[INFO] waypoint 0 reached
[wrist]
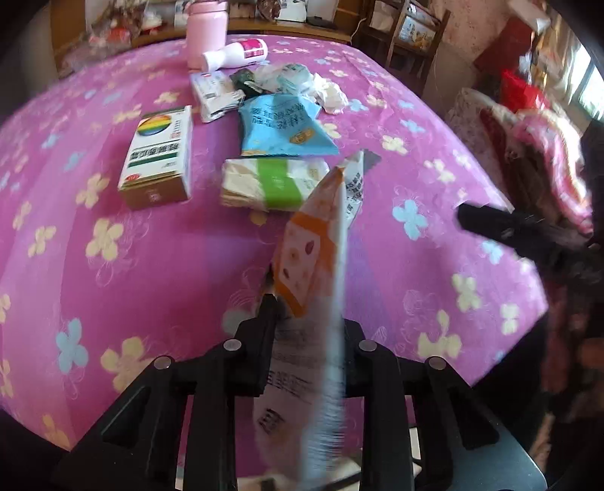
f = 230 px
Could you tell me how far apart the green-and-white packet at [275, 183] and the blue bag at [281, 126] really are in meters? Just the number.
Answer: 0.080
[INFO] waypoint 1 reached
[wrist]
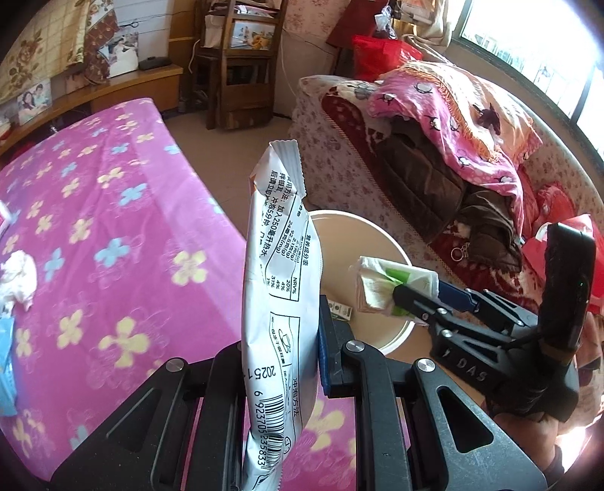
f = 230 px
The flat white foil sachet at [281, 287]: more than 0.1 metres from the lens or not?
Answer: no
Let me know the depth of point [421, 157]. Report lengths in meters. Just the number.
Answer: 0.493
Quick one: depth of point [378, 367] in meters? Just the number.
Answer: 0.066
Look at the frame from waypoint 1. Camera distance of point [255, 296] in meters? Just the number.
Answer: 0.067
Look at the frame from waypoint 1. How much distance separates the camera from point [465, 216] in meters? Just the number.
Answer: 0.468
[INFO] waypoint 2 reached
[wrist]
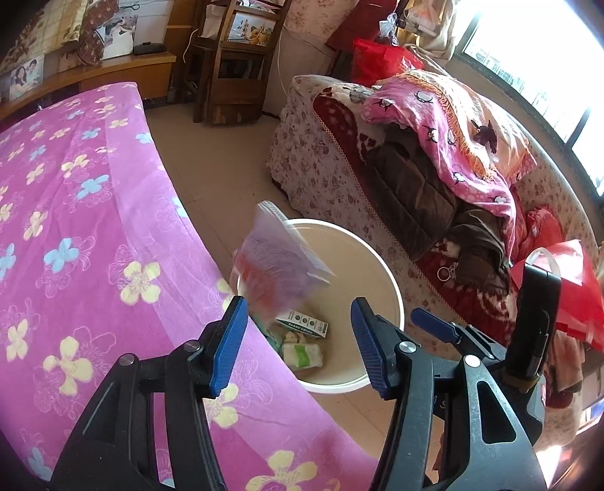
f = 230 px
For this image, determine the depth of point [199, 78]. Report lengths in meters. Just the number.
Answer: 0.931
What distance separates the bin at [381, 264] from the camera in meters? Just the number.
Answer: 0.376
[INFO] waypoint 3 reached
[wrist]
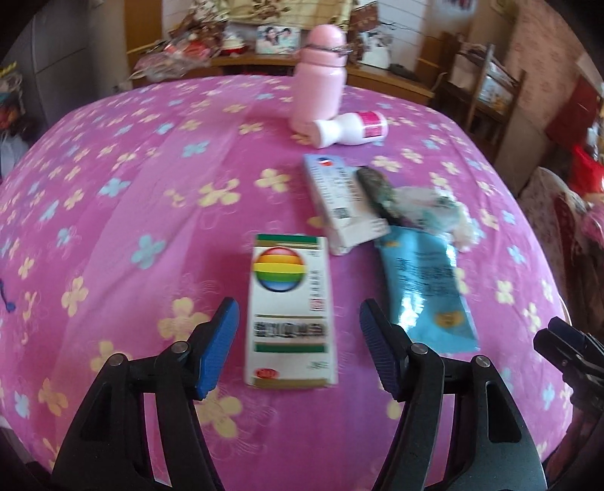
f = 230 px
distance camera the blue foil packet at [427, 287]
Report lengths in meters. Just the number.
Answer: 0.162
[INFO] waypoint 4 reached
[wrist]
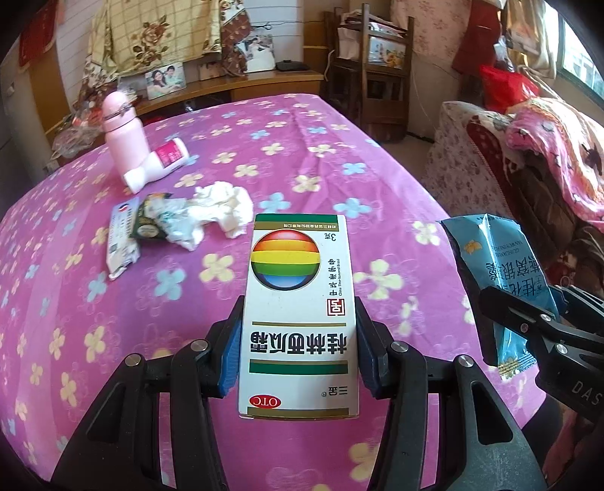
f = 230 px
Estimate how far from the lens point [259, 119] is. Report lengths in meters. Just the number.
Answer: 0.467
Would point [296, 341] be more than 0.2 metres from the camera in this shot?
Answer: no
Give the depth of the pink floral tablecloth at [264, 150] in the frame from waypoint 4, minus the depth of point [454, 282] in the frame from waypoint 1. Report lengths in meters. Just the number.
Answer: -0.153
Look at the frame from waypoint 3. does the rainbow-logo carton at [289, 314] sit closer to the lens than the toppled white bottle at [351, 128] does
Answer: yes
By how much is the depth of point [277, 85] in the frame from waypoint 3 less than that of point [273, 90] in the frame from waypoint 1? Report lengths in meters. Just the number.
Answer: 0.728
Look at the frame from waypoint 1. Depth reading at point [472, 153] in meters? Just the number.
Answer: 0.477
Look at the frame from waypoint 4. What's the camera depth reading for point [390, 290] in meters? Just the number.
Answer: 0.200
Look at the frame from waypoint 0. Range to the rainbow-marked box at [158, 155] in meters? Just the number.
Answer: 0.138
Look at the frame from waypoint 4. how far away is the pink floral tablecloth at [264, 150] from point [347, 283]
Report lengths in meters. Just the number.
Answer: 0.322
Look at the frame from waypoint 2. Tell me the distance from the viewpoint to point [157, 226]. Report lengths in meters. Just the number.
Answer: 0.183
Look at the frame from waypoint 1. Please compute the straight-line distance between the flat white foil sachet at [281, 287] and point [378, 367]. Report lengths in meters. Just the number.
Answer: 0.043
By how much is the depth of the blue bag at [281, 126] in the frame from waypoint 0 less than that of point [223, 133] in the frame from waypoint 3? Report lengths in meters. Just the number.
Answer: 0.109
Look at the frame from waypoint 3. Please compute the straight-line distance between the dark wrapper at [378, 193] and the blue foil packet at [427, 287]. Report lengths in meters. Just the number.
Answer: 0.095
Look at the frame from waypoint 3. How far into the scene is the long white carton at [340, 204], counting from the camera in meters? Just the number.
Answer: 0.202
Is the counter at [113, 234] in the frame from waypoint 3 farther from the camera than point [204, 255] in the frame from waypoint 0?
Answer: yes
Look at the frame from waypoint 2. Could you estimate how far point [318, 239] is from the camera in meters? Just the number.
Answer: 0.399
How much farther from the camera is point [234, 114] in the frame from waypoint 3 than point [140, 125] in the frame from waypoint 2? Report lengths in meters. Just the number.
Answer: 0.075
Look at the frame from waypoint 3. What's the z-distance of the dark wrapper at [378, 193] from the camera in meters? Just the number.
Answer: 0.201
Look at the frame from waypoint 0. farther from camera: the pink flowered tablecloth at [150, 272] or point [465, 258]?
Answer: point [465, 258]
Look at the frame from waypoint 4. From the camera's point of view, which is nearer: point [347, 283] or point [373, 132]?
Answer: point [347, 283]
